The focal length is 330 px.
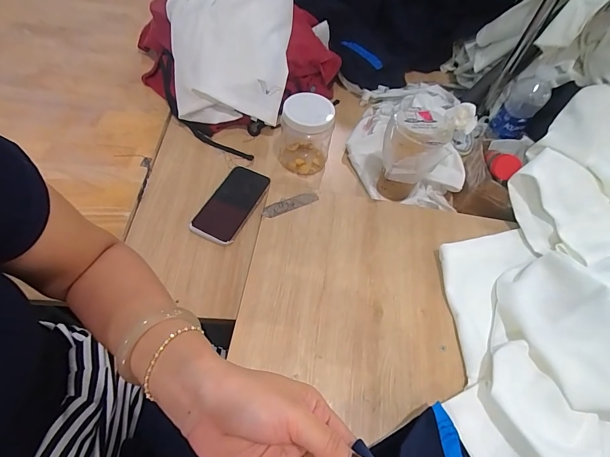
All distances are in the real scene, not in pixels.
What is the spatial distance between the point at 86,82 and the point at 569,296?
0.941m

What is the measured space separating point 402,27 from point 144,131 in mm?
609

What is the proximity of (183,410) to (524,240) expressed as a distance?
575 mm

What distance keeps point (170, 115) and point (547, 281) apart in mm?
719

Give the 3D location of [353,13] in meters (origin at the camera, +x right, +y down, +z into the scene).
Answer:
(0.119, -0.522, 0.802)

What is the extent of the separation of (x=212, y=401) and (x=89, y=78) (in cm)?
78.1

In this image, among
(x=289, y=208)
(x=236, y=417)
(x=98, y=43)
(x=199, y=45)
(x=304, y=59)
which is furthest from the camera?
(x=98, y=43)

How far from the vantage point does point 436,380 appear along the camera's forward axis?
1.397ft

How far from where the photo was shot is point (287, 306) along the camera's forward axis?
1.523 feet

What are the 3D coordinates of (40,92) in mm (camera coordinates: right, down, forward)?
(-529, -271, 663)

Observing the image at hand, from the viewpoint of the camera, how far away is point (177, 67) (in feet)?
2.073

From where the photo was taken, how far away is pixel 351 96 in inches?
32.39

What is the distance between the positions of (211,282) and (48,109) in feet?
1.628

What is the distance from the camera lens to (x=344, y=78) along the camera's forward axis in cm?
80.7

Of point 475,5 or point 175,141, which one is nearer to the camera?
point 175,141

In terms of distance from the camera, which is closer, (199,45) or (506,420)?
(506,420)

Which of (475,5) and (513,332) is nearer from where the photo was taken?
(513,332)

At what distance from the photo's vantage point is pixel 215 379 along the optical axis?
0.727ft

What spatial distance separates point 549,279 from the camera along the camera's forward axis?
44.6 cm

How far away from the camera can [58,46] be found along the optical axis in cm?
78.2

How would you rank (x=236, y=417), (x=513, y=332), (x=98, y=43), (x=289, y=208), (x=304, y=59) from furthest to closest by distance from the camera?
(x=98, y=43) > (x=304, y=59) > (x=289, y=208) > (x=513, y=332) > (x=236, y=417)

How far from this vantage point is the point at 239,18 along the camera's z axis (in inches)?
24.75

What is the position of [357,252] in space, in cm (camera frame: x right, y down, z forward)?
(8.2, 3.8, 51.9)
